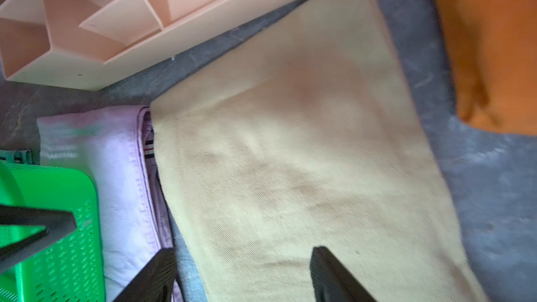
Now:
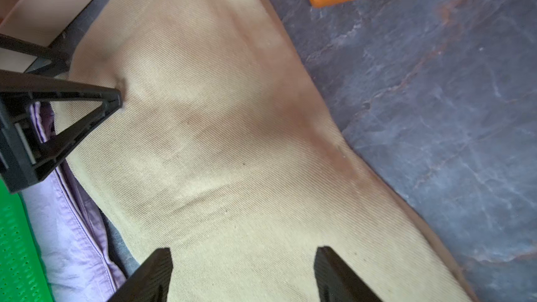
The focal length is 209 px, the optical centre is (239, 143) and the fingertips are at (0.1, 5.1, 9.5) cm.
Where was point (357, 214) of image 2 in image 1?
out of view
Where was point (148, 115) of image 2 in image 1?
[257, 168]
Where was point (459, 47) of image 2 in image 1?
out of view
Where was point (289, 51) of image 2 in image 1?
[436, 167]
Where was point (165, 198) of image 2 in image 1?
[256, 249]
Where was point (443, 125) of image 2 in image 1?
out of view
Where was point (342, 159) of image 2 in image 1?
[464, 280]
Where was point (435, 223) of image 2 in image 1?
out of view
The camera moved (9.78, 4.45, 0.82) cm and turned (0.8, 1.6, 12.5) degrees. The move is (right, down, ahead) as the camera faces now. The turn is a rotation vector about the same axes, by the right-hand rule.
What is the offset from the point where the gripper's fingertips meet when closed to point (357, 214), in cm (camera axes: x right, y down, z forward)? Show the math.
In image 1: out of view, so can't triangulate
Estimated depth ≈ 14.5 cm
Right of the camera ≈ 8.2 cm
Down from the camera ≈ 4.6 cm
From the fingertips = (right, down, depth) − fingertips = (8.2, 4.6, 14.5) − (0.1, 5.1, 9.5) = (8.1, -0.5, 5.0) cm
Between the fingers? no
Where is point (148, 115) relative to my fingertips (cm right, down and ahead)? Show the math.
In image 1: (257, 168)
Lens distortion: small
Corrected for the turn = (257, 168) rotated by (-0.8, -1.6, -12.5) degrees = (256, 167)
Disparity in x = 256 − 148 = 108 px
Pixels from centre = 256 − 239 = 17 px
Depth = (focal length × move right − pixels from centre × move ahead) ÷ disparity = (209 × 9.78 − 17 × 0.82) ÷ 108 = (2044.02 − 13.94) ÷ 108 = 2030.08 ÷ 108 = 18.8 cm
Right of the camera ≈ -8.2 cm
Down from the camera ≈ -2.3 cm
From the fingertips = (right, down, depth) − fingertips = (-8.2, -2.3, 18.8) − (0.1, 5.1, 9.5) = (-8.3, -7.4, 9.3) cm
Between the fingers? no
